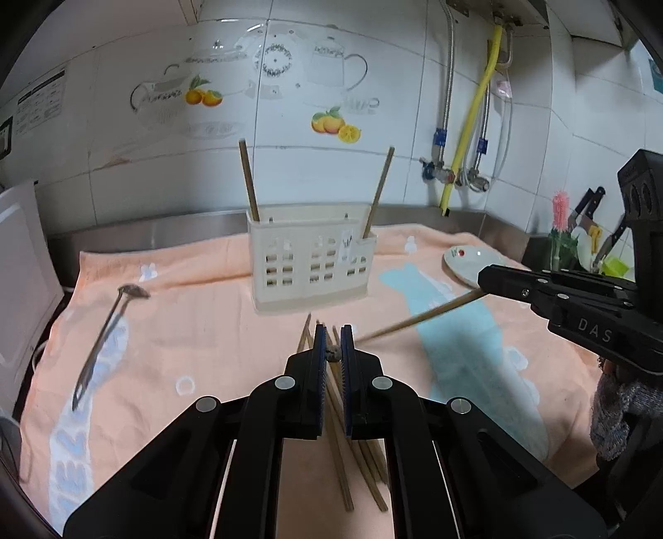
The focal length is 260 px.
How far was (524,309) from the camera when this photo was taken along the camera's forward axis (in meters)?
0.425

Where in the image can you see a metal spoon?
(103, 332)

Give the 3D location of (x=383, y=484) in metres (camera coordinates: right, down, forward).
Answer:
(0.046, 0.201, 0.170)

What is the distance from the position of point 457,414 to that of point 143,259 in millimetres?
499

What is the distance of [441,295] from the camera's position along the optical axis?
46.5 cm

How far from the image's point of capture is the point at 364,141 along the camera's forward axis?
18.01 inches

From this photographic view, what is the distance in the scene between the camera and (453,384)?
0.922 feet

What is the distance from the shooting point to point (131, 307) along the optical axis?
311mm

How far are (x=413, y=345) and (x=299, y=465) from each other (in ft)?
0.746

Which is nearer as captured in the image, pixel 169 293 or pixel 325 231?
pixel 325 231

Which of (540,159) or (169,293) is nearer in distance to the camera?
(169,293)

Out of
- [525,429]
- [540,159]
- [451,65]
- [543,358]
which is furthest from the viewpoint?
[540,159]

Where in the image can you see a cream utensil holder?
(310, 265)

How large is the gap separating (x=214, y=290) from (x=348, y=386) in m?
0.378

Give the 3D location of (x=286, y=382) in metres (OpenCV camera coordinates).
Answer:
(-0.016, 0.038, 0.079)

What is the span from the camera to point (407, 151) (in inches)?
19.64

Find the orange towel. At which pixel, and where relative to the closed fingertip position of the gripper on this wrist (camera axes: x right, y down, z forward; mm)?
[199, 332], offset (-186, 54, 180)

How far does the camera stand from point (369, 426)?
0.067m

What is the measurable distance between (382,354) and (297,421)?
280mm

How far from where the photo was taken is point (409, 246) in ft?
1.910
